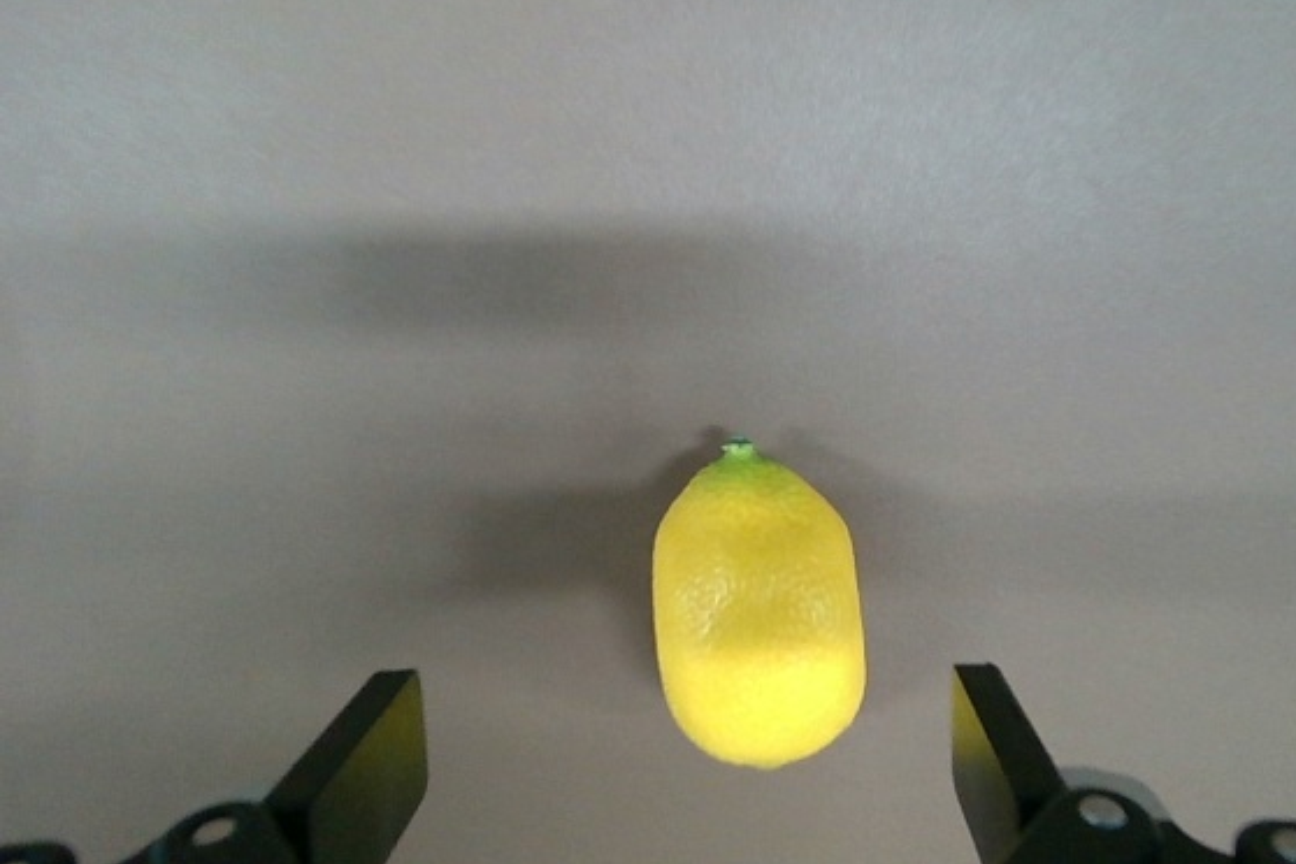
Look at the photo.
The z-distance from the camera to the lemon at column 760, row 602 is 21.7 cm.
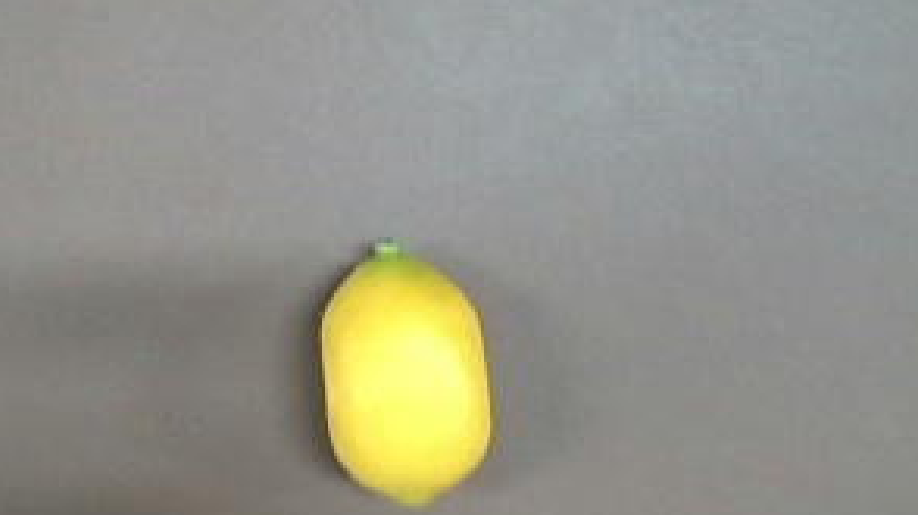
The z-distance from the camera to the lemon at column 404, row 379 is 39.8 cm.
